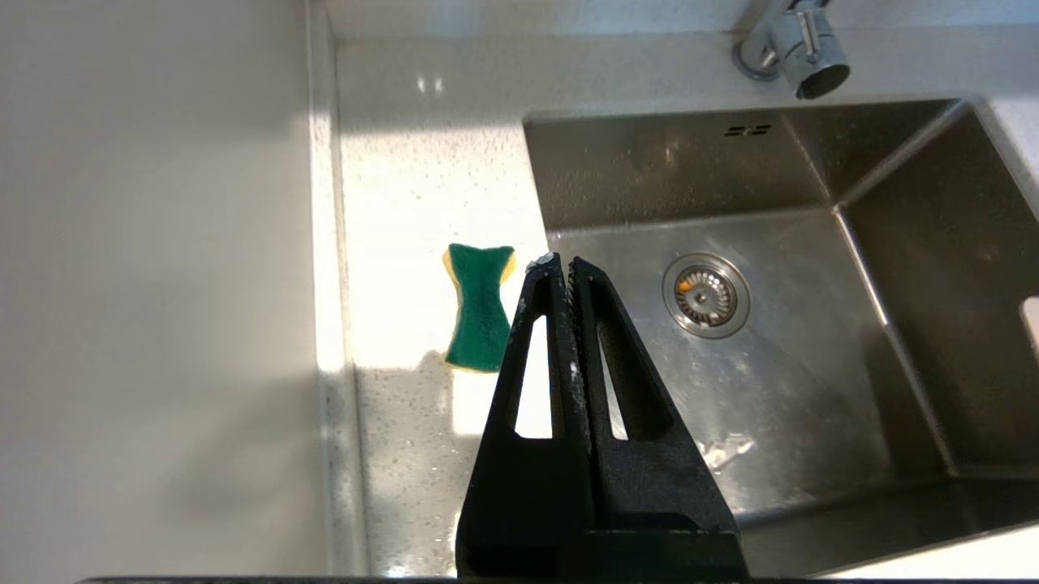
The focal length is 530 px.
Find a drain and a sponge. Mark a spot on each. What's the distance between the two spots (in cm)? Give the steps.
Drain: at (704, 286), depth ~ 66.9 cm
Sponge: at (481, 268), depth ~ 37.9 cm
Difference across the image ~ 26.5 cm
Depth difference = 66.9 - 37.9 = 29.0 cm
Distance = sqrt(difference across the image**2 + depth difference**2) = sqrt(26.5**2 + 29.0**2) = 39.3 cm
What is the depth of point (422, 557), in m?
0.325
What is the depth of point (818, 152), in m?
0.612
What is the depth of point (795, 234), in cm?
71.4
